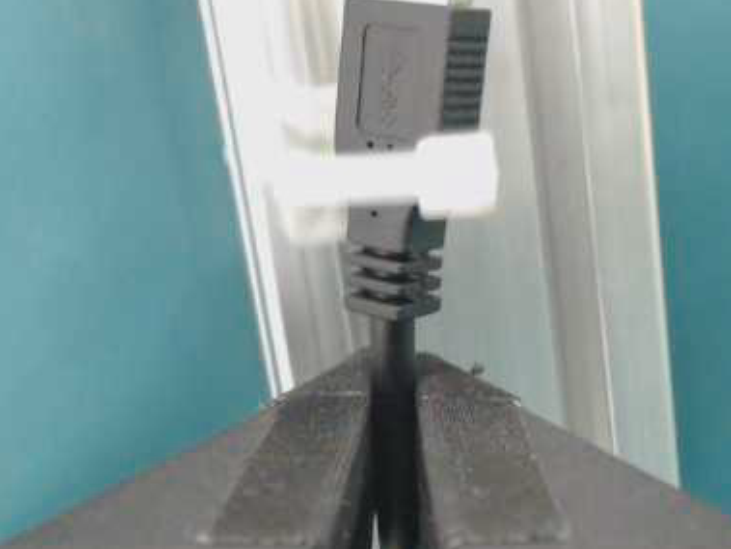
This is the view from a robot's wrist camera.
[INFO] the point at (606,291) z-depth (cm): 19.1
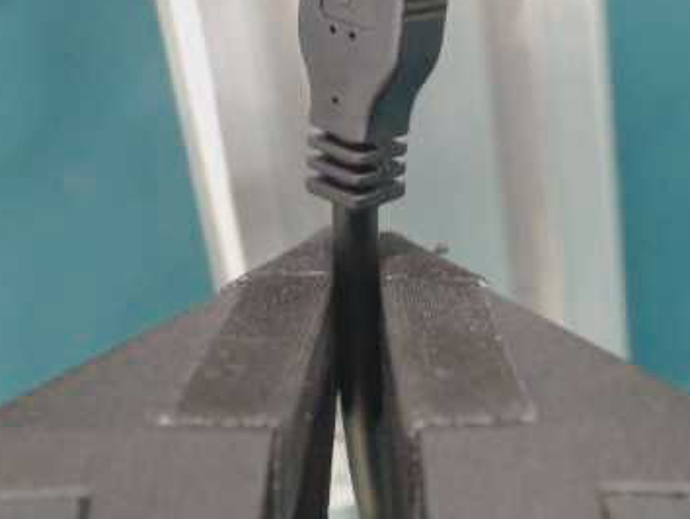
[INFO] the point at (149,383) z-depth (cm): 9.6
